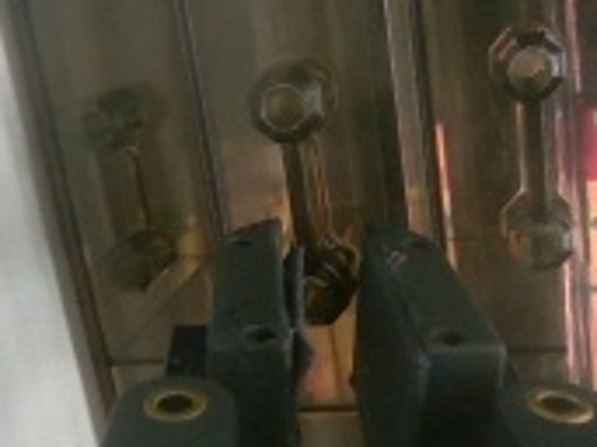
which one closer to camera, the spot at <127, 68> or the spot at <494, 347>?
The closer one is the spot at <494, 347>.
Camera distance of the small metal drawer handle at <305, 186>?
10.8 centimeters from the camera.
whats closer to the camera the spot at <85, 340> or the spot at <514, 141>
The spot at <514, 141>, I think.
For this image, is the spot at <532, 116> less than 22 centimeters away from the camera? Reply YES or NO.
YES
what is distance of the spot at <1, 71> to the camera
Looks like 12.9 centimeters.
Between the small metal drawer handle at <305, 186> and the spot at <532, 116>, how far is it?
Around 3.7 centimeters.
